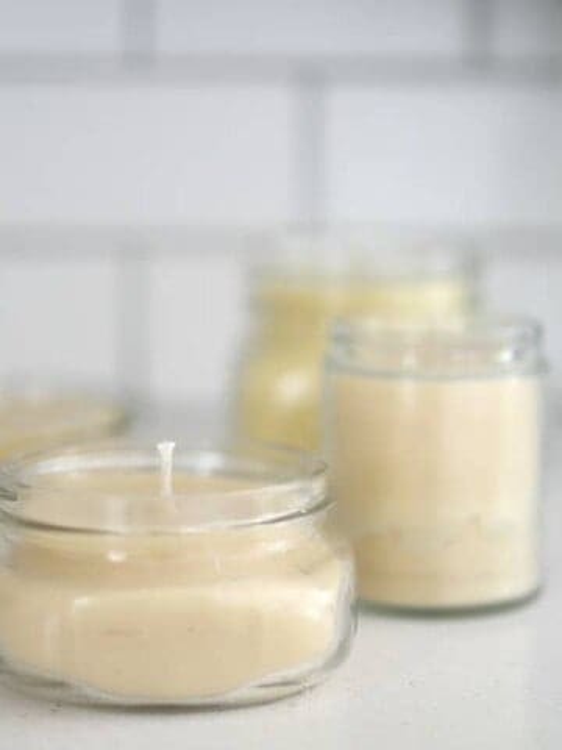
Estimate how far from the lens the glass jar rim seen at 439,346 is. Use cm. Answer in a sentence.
I'd estimate 69.3 centimeters.

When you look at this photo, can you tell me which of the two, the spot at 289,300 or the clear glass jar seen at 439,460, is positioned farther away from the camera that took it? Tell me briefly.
The spot at 289,300.

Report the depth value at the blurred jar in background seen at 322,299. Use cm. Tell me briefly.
Approximately 84.0 centimeters.

